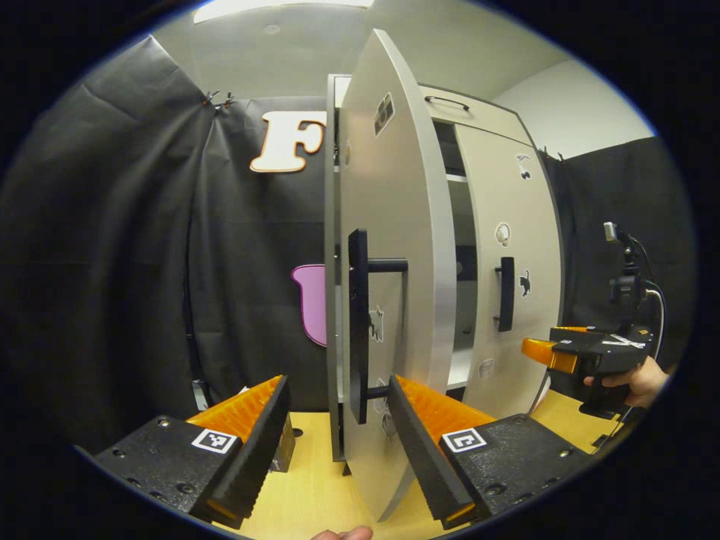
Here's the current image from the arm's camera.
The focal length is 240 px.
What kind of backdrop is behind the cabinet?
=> Black sheeting or curtains.
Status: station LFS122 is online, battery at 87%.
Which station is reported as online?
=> The station reported as online is LFS122.
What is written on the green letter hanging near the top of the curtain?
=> The letter isn't green; it's a white F.
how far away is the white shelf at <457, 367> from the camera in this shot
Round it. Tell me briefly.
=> Estimated at 48cm.
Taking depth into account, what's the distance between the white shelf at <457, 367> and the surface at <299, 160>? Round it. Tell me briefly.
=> 79cm
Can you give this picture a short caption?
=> A gripper reaches toward the black handle of an open cabinet door.
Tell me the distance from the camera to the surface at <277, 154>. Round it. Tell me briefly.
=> Depth: 65cm.
